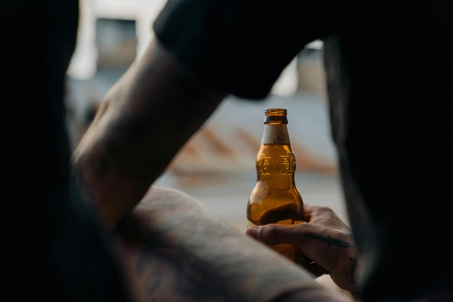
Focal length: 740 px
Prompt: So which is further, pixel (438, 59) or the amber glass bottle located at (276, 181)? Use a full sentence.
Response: From the camera's viewpoint, the farther of pixel (438, 59) and the amber glass bottle located at (276, 181) is the amber glass bottle located at (276, 181).

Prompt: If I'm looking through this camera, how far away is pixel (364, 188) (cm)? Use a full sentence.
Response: Pixel (364, 188) has a depth from the camera of 64.5 cm.

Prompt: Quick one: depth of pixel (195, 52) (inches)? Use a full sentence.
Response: Pixel (195, 52) has a depth from the camera of 25.2 in.

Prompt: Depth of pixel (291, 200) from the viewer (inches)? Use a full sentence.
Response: Measured from the camera, pixel (291, 200) is 32.4 in away.

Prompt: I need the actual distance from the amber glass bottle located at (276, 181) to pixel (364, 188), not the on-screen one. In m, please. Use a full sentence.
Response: The segment joining the amber glass bottle located at (276, 181) and pixel (364, 188) has a length of 0.191 m.

